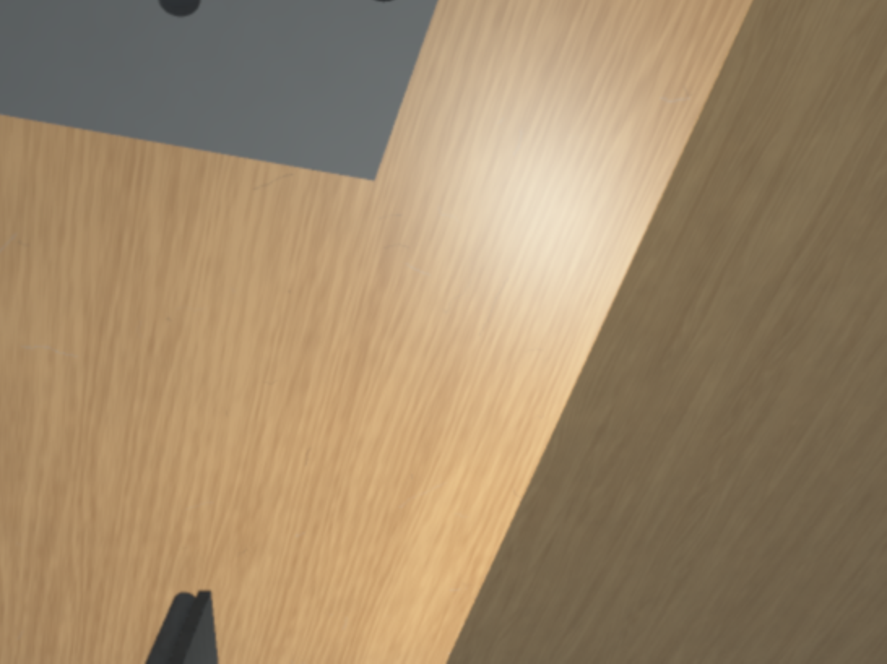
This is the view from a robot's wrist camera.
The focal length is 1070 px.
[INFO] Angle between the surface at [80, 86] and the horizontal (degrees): 0
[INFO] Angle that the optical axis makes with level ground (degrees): 46
